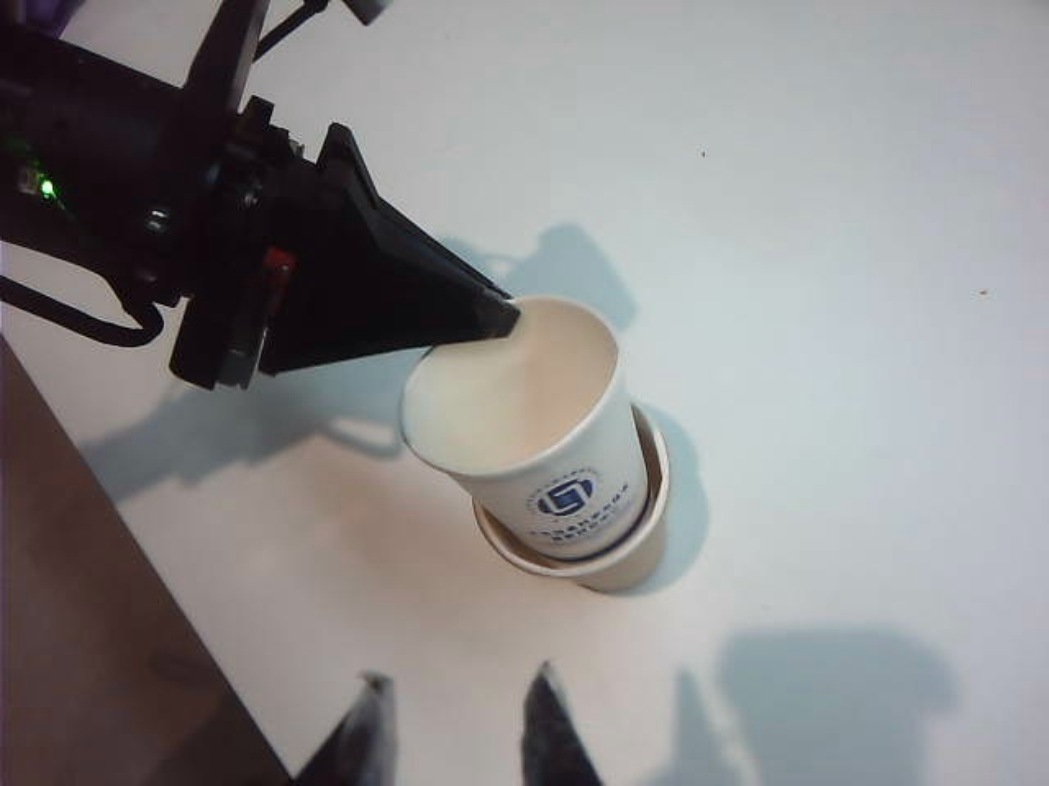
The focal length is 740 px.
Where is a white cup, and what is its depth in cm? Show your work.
Position in the image: (522, 416)
Edges: (457, 344), (644, 498)
Apparent size = √((644 − 457)² + (498 − 344)²) = 242 px
True size ≈ 8.9 cm
Distance = focal length × true size ÷ apparent size = 740 × 8.9 ÷ 242 = 27.2 cm
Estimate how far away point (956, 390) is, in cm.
35.6
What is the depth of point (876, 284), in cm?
38.5
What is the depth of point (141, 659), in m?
1.172
